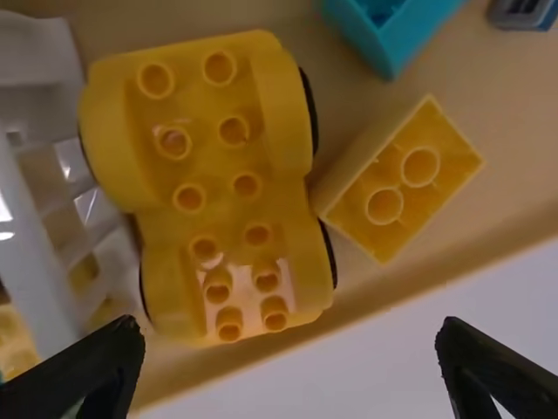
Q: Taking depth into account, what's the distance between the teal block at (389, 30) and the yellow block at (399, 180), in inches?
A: 1.7 in
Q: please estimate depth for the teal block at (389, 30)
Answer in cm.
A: 9.2 cm
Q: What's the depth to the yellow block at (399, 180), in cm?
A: 10.6 cm
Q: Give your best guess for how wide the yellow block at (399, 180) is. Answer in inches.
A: 1.9 in
